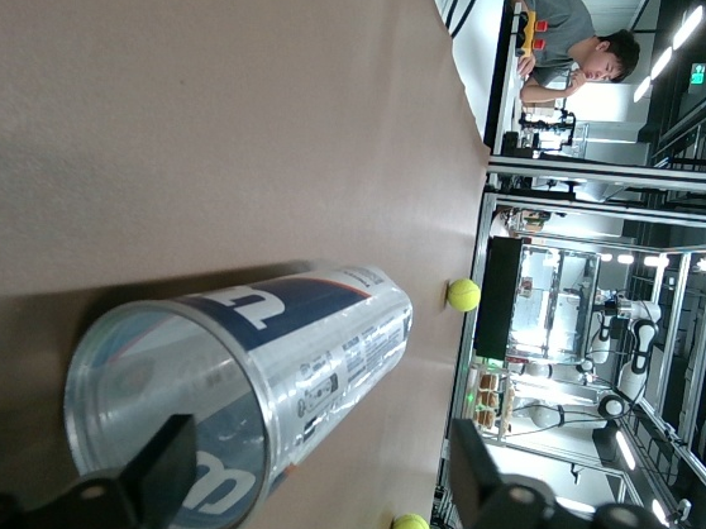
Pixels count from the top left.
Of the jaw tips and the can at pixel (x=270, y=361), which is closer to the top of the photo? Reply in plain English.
The can at pixel (x=270, y=361) is closer to the top edge than the jaw tips.
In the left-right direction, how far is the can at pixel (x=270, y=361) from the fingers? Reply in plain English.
The horizontal offset in the image from the tool tip to the can at pixel (x=270, y=361) is 1.6 cm left.
